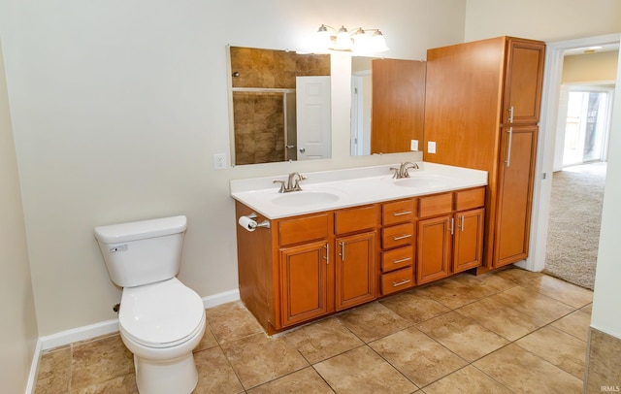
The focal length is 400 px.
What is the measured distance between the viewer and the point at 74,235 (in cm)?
239

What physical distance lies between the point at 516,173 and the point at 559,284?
0.97m

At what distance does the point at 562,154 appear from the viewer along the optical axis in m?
9.35

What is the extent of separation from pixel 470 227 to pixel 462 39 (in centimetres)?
183

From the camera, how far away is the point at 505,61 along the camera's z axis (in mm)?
2973

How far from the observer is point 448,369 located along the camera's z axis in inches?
87.3

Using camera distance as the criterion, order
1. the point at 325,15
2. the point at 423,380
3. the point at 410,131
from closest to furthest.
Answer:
the point at 423,380, the point at 325,15, the point at 410,131

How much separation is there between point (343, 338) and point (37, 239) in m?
1.91

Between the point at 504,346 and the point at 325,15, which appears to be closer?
the point at 504,346

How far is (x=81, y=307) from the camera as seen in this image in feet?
8.20

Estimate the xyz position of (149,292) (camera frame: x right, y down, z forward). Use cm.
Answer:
(-92, 55, 228)

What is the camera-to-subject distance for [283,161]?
301cm

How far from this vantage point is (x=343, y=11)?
3.09 meters

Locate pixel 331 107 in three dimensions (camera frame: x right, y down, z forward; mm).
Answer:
(165, -711, 3160)

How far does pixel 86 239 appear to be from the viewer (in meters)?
2.43

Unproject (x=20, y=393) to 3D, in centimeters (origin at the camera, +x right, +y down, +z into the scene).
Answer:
(-135, 91, 185)

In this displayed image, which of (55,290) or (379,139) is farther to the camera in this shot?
(379,139)

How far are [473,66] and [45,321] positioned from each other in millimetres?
3489

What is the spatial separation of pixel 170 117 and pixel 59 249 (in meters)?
1.03

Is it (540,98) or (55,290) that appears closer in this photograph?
(55,290)

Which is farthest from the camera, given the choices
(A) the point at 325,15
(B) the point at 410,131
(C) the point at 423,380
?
(B) the point at 410,131

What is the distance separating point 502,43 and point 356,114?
1184mm

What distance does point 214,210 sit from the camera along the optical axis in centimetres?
282
